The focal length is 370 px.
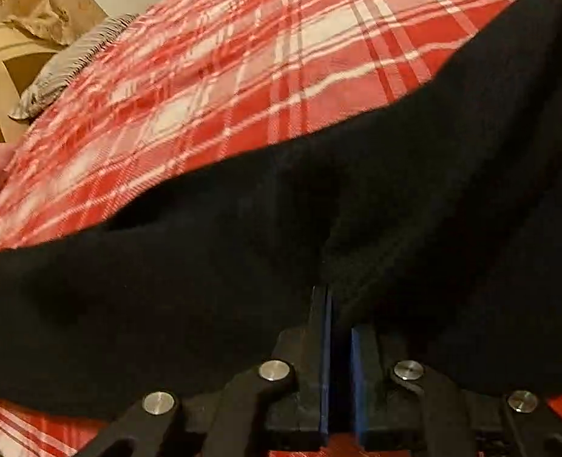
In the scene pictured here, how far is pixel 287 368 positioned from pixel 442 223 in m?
0.066

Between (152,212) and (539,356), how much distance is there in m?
0.199

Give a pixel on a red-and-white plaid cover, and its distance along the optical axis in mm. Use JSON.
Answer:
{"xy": [270, 24], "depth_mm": 336}

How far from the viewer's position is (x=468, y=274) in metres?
0.106

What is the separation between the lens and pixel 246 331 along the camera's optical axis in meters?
0.140

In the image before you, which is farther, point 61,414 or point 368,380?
point 61,414

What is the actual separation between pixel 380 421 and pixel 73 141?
0.579m

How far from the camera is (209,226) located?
0.175 meters

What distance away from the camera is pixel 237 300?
148 millimetres

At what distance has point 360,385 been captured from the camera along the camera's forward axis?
3.06 inches

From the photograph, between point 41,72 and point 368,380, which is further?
point 41,72

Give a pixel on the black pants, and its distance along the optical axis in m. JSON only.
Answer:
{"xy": [452, 206], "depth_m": 0.110}

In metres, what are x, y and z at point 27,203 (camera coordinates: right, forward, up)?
(-0.404, 0.489, 0.029)

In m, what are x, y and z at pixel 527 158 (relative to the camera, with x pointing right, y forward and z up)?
(0.084, 0.107, 0.023)

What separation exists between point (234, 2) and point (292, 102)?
0.413 metres

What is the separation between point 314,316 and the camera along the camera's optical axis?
10.6 cm

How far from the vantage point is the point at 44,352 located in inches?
7.55

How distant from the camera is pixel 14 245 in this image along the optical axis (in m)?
0.407

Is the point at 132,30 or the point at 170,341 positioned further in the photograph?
the point at 132,30
